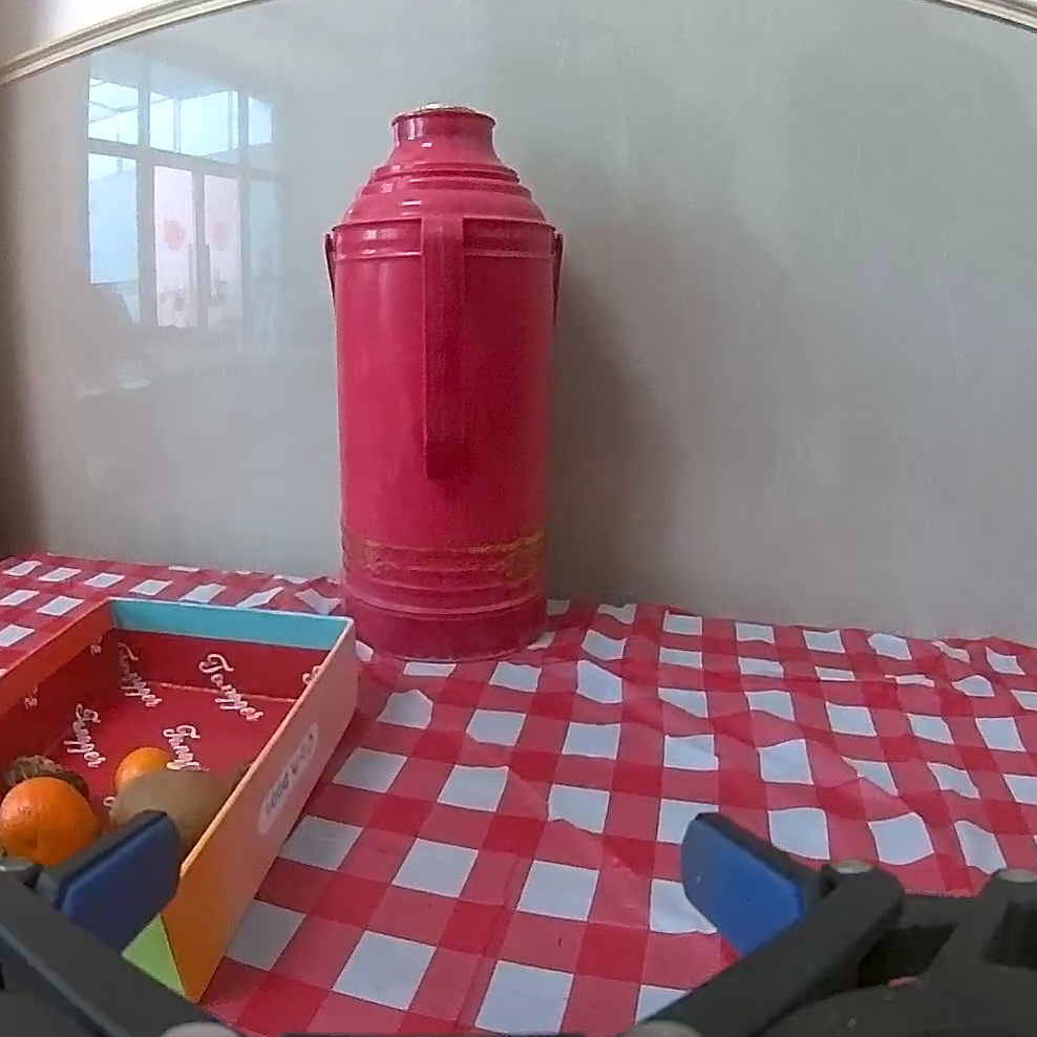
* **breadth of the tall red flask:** 13.3 cm
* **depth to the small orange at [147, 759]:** 34.6 cm
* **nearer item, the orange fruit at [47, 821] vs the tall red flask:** The orange fruit
